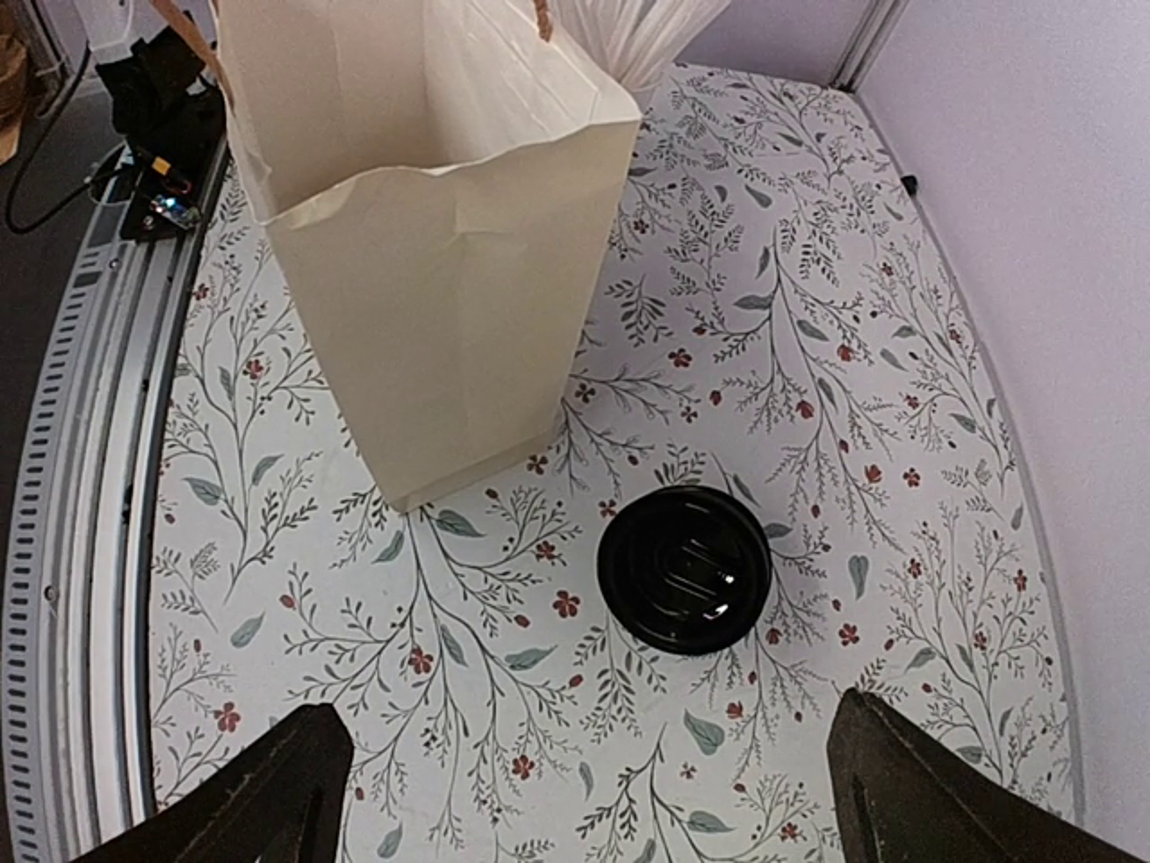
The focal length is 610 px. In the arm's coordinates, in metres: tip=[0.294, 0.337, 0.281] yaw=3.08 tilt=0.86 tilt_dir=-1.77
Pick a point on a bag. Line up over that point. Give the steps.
Bag: pixel (398, 256)
Where the gripper would land: (513, 697)
Offset right in the image ≈ -0.046 m
Offset up in the image ≈ 0.122 m
Image right, in the arm's axes = (cos(yaw), sin(yaw)) = (cos(3.08), sin(3.08)) = (-0.998, 0.062)
Image up, in the arm's axes = (-sin(yaw), cos(yaw)) = (-0.062, -0.998)
Move = offset right · image right + offset up · image up = -0.046 · (-0.998, 0.062) + 0.122 · (-0.062, -0.998) = (0.038, -0.125) m
Target = tip + move = (0.294, 0.337) + (0.038, -0.125) = (0.332, 0.212) m
Length of the move = √(0.038² + (-0.125)²) = 0.131 m
Already lined up (within 0.02 m)? 0.131 ≥ 0.02, so no
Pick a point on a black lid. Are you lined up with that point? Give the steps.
Black lid: pixel (685, 556)
Where the gripper would land: (513, 697)
Offset right in the image ≈ 0.086 m
Offset up in the image ≈ 0.072 m
Image right, in the arm's axes = (cos(yaw), sin(yaw)) = (cos(3.08), sin(3.08)) = (-0.998, 0.062)
Image up, in the arm's axes = (-sin(yaw), cos(yaw)) = (-0.062, -0.998)
Move = offset right · image right + offset up · image up = 0.086 · (-0.998, 0.062) + 0.072 · (-0.062, -0.998) = (-0.090, -0.067) m
Target = tip + move = (0.294, 0.337) + (-0.090, -0.067) = (0.204, 0.270) m
Length of the move = √((-0.090)² + (-0.067)²) = 0.112 m
Lined up (within 0.02 m)? 0.112 ≥ 0.02, so no
